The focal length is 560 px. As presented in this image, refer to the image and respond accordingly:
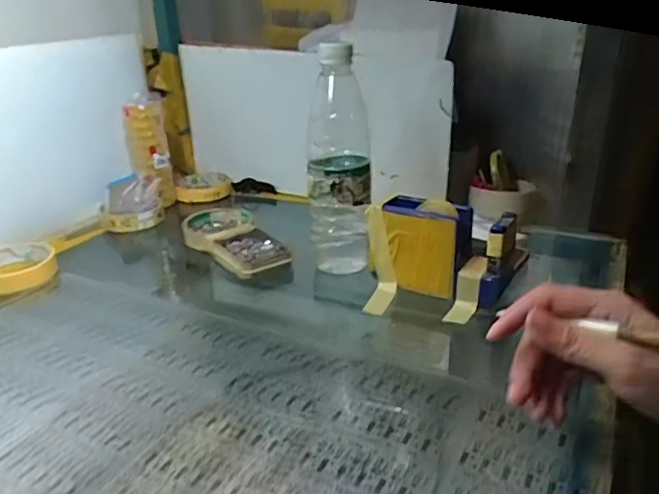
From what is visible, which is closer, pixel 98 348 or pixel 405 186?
pixel 98 348

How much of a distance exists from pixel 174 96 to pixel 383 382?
0.640 meters

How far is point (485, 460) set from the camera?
1.142 feet

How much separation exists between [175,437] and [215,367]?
79 mm

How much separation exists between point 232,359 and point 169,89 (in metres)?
0.566

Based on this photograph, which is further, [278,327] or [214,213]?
[278,327]

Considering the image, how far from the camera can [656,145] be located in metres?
0.807

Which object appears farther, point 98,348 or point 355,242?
point 355,242

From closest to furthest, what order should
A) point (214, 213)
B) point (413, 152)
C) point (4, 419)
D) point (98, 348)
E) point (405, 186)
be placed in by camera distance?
point (4, 419) < point (98, 348) < point (214, 213) < point (413, 152) < point (405, 186)

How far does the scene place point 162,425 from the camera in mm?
390

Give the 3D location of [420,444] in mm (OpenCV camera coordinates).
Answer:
(59, 127, 361)

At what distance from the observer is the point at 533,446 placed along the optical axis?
0.357 metres

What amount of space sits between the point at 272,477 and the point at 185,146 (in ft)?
2.213

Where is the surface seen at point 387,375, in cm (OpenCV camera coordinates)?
(4.4, 9.8, 42.5)

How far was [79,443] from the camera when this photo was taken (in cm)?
37.7

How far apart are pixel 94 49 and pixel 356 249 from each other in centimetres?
67.0

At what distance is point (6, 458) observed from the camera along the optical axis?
1.202ft

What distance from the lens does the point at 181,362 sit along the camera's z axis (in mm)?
457

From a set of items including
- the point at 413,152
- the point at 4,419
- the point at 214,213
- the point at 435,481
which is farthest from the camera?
the point at 413,152

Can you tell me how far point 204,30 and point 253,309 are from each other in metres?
0.613

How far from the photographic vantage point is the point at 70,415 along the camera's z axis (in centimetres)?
40.3

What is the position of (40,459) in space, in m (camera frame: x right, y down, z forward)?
(-0.187, 0.138, 0.364)

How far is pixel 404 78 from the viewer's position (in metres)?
0.751
